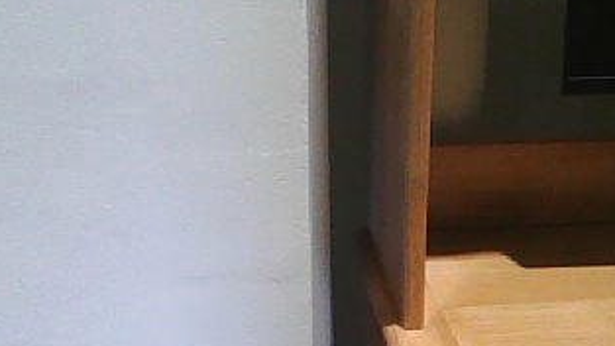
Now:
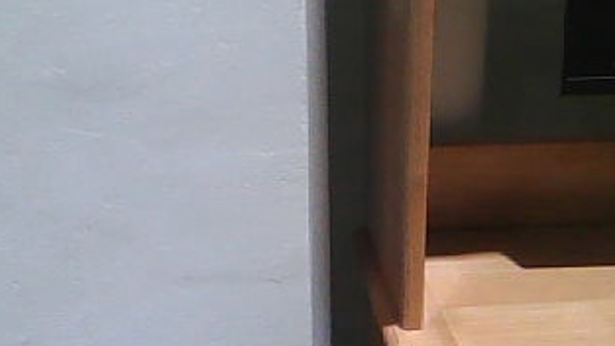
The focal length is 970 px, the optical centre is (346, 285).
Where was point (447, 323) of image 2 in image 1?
[447, 322]
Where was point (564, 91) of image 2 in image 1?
[565, 91]
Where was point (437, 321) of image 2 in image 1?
[437, 320]
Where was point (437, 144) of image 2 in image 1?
[437, 144]
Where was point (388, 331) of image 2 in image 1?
[388, 330]
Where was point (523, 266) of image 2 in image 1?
[524, 266]
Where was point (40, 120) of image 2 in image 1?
[41, 120]
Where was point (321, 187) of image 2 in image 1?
[321, 187]
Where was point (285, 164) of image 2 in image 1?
[286, 163]
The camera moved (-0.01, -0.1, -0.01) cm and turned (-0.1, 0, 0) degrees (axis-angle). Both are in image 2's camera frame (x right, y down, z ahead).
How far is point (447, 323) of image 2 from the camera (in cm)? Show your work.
Same point in image 1: (447, 322)
Lens distortion: small
Corrected for the turn = (447, 322) rotated by (0.1, 0, 0) degrees = (447, 320)
Shift in y = 320 - 323 = -3 px, too small to triangulate
Depth ~ 72.7 cm
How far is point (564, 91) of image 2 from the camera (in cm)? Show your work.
Same point in image 1: (565, 91)
Lens distortion: small
Corrected for the turn = (565, 91) rotated by (0.1, 0, 0) degrees = (565, 89)
Shift in y = 89 - 91 = -2 px, too small to triangulate
Depth ~ 72.1 cm
